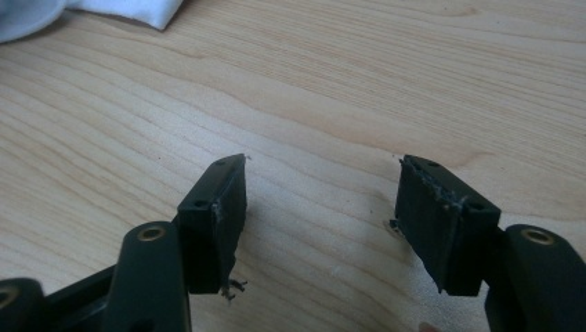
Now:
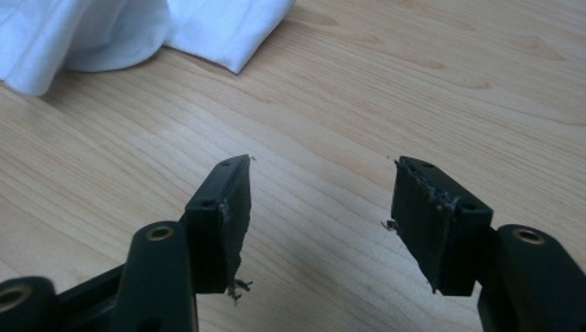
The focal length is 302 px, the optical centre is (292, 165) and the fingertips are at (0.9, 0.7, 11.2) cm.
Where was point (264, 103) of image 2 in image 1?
[195, 59]
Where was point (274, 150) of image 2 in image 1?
[209, 111]
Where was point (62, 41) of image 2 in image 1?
out of view
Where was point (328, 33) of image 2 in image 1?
out of view
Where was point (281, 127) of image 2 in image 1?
[214, 84]
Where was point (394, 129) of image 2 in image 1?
[357, 71]
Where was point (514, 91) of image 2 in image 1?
[509, 14]
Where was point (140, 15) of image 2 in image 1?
out of view
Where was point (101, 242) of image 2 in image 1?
out of view
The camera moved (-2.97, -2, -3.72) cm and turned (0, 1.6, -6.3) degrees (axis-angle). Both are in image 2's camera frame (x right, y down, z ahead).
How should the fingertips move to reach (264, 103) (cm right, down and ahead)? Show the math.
Same point in image 1: (195, 59)
Lens distortion: small
Without the rotation = (195, 59) rotated by (0, -1.6, 6.3) degrees = (198, 47)
Disparity in x = 198 - 264 = -66 px
Pixels from centre = 198 - 292 = -94 px
Depth = (focal length · move right - pixels from centre · move ahead) / disparity = (302 · (-2.97) - (-94) · (-3.72)) / (-66) = (-896.94 - 349.68) / (-66) = -1246.62 / (-66) = 18.9 cm
Right of the camera = (x - centre x) · depth / focal length = (264 - 292) · 18.9 / 302 = -1.8 cm
Down from the camera = (y - centre y) · depth / focal length = (103 - 165) · 18.9 / 302 = -3.9 cm
Offset = (right, down, depth) - fingertips = (-1.8, -3.9, 18.9) - (0.9, 0.7, 11.2) = (-2.7, -4.6, 7.7) cm
Between the fingers? no
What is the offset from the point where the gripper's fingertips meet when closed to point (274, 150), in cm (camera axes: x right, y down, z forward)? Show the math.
Same point in image 1: (209, 111)
Lens distortion: small
Without the rotation = (209, 111) rotated by (0, -1.6, 6.3) degrees = (206, 101)
Disparity in x = 206 - 274 = -68 px
Pixels from centre = 206 - 292 = -86 px
Depth = (focal length · move right - pixels from centre · move ahead) / disparity = (302 · (-2.97) - (-86) · (-3.72)) / (-68) = (-896.94 - 319.92) / (-68) = -1216.86 / (-68) = 17.9 cm
Right of the camera = (x - centre x) · depth / focal length = (274 - 292) · 17.9 / 302 = -1.1 cm
Down from the camera = (y - centre y) · depth / focal length = (150 - 165) · 17.9 / 302 = -0.9 cm
Offset = (right, down, depth) - fingertips = (-1.1, -0.9, 17.9) - (0.9, 0.7, 11.2) = (-2.0, -1.6, 6.7) cm
Between the fingers? no
